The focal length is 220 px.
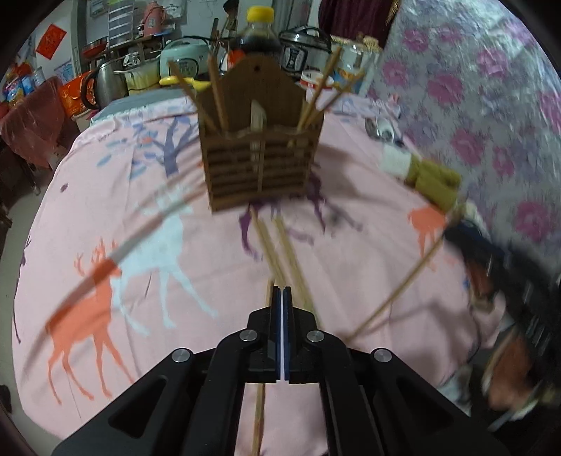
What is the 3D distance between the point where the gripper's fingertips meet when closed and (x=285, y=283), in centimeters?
12.3

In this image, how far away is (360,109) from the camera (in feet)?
1.923

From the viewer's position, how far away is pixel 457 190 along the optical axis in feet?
1.112

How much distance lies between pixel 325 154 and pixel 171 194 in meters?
0.289

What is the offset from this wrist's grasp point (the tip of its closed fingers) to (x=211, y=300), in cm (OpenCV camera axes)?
(-7.8, 3.5, 9.7)

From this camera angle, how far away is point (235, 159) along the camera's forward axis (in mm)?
239

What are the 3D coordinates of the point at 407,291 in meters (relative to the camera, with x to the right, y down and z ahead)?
(0.180, 0.075, 0.266)

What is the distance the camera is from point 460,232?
102 millimetres

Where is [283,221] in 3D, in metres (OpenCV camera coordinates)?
(0.003, -0.024, 0.298)

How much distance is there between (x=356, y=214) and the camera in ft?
1.071

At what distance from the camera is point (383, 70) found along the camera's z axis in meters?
0.533

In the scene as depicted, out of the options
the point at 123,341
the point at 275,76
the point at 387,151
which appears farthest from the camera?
the point at 387,151

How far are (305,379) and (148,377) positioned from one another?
0.187ft

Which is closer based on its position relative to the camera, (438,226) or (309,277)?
(309,277)

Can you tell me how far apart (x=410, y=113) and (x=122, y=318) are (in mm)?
859

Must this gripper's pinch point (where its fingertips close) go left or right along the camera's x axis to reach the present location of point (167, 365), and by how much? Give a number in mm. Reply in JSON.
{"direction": "left", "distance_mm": 42}

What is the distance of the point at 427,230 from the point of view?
333 mm

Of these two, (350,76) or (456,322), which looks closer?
(456,322)

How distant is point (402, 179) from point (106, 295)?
53.3 centimetres

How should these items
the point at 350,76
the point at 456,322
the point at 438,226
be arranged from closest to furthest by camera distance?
1. the point at 456,322
2. the point at 438,226
3. the point at 350,76

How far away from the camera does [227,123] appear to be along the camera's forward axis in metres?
0.196

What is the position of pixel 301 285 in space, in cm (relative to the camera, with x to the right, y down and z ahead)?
(2.4, 5.5, 25.4)

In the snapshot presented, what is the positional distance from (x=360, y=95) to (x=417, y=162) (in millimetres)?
515

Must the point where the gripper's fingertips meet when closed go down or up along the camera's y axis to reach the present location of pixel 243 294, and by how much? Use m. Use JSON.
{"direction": "down", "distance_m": 0.028}

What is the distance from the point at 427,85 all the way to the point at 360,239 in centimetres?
57.0

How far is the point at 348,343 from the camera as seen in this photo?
220 millimetres

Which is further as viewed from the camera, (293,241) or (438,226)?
(438,226)
